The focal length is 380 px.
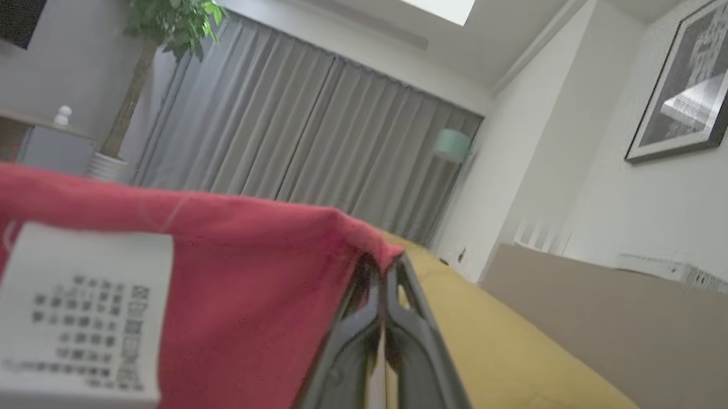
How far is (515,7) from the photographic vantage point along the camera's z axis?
8.032 feet

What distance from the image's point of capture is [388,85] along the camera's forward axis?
145.54 inches

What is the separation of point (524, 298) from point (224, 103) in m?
3.382

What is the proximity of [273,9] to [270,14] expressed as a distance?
5.5 cm

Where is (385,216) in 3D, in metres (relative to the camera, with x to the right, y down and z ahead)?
(0.215, 0.121, 3.666)

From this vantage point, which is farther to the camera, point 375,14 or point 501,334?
point 375,14

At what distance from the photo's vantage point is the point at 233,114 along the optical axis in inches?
147.33

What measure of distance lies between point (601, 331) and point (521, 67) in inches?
97.60

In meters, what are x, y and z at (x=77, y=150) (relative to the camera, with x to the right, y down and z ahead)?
(-1.909, -0.362, 2.590)

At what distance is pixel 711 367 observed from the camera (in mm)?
521

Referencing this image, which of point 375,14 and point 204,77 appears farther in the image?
point 204,77

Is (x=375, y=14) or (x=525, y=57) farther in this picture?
(x=375, y=14)

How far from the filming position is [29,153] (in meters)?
2.272

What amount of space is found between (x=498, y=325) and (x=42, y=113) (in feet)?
10.323

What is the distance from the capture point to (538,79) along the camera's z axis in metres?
2.247

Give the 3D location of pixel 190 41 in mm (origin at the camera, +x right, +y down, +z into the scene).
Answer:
(-1331, -1252, 3043)

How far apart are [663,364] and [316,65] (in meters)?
3.637

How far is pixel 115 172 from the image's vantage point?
302.2cm

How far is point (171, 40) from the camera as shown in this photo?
3050 millimetres

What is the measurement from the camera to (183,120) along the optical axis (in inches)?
148.05

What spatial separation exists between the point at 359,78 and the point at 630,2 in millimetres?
2387

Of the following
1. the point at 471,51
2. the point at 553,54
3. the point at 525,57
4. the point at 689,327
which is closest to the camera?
the point at 689,327

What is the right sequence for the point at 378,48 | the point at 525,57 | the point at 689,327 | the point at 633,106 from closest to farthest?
1. the point at 689,327
2. the point at 633,106
3. the point at 525,57
4. the point at 378,48
